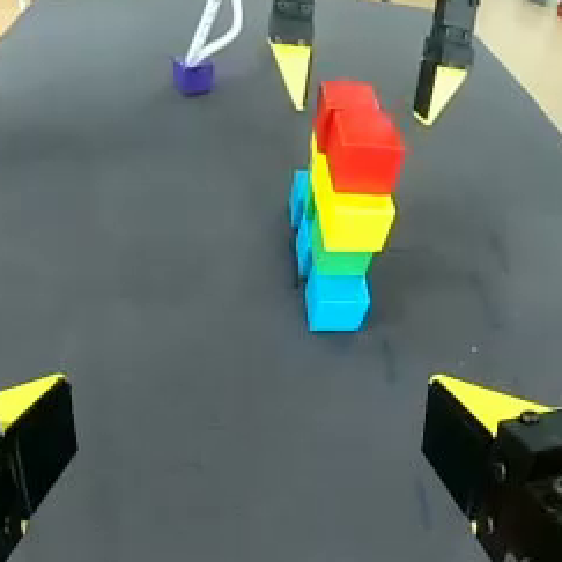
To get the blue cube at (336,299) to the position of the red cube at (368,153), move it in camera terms 1 cm to the right, 8 cm up and 4 cm back.
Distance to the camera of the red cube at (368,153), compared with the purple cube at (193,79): closer.
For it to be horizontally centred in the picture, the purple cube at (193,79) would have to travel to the right.
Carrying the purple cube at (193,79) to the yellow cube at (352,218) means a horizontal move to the right in the frame.
